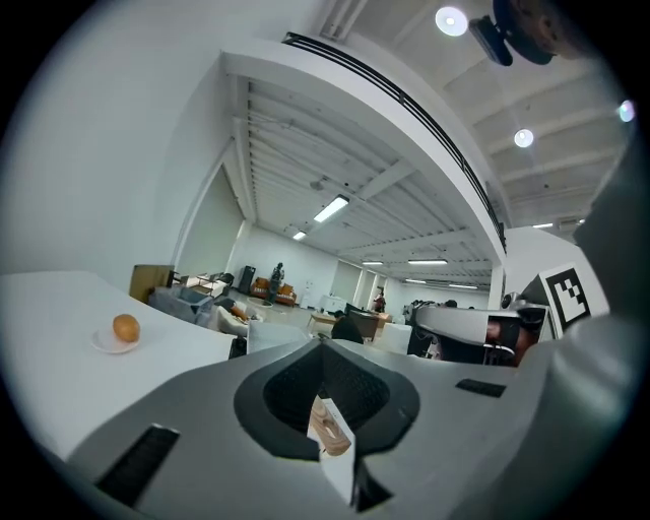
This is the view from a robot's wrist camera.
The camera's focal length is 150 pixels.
Operator: Pixel (278, 128) — depth? Measure in feet. Write numbers in words.
Robot: Five feet
Operator: Not the pixel distance, the real one: how far is pixel (278, 128) from pixel (282, 200)? Measure in feet. Write numbers in words.
Robot: Seven feet
Operator: What's the distance from my viewpoint to pixel (301, 120)? Measure in feet. Write numbers in words.
Robot: Four feet
Operator: From the camera, how far is pixel (258, 176)? Measure in feet. Write numbers in words.
Robot: Nine feet
Operator: Work out how far pixel (330, 208) is from pixel (301, 120). Measure in feet. Write numbers in words.
Robot: Five feet
Operator: how far away is pixel (330, 208) from the camera in this shot
Measure in feet. Write numbers in words.
Robot: Eight feet
